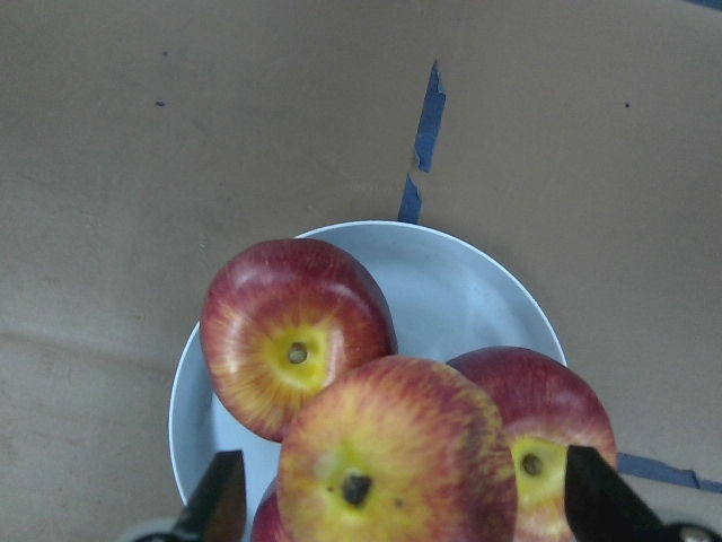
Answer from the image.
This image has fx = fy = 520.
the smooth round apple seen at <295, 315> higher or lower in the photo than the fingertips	higher
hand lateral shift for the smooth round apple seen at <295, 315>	left: 1.4 in
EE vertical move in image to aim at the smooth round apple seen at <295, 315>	up
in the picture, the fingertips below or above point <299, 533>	above
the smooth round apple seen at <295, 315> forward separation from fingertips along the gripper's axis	1.0 in
